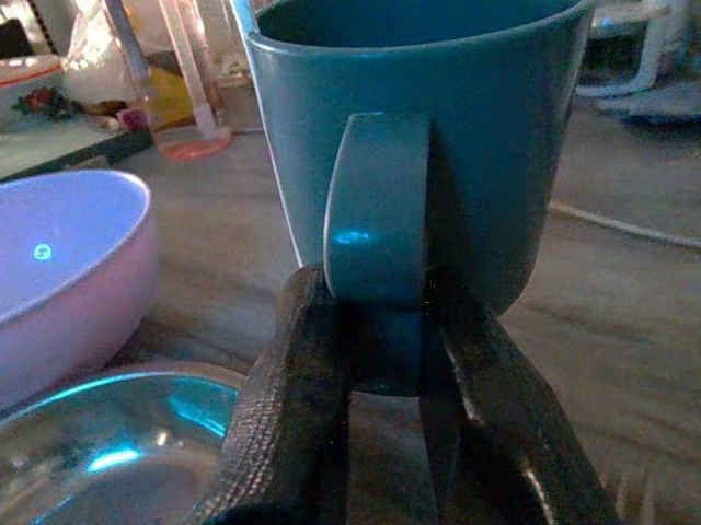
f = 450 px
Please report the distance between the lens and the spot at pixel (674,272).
20.4 centimeters
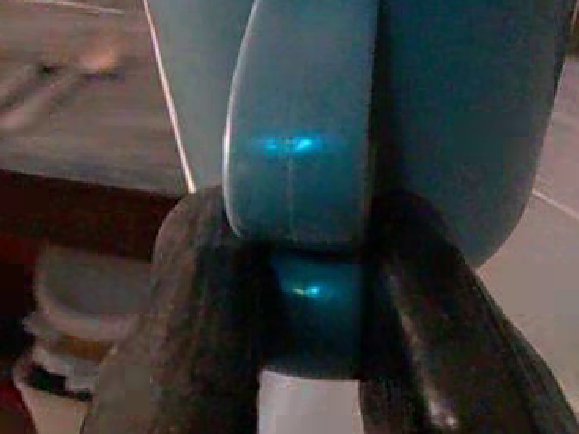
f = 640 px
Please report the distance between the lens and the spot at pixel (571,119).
46.9 centimeters
